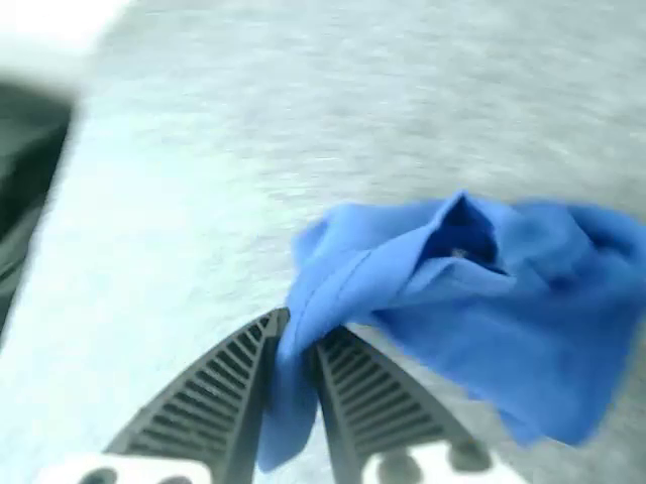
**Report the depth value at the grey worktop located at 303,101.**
16.4 in

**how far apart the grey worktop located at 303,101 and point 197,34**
7.1 in

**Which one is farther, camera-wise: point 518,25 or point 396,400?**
point 518,25

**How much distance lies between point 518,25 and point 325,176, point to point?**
7.6 in

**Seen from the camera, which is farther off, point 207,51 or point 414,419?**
point 207,51

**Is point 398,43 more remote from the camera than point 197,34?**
no

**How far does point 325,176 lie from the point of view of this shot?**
15.0 in

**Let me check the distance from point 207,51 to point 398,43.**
8.3 in

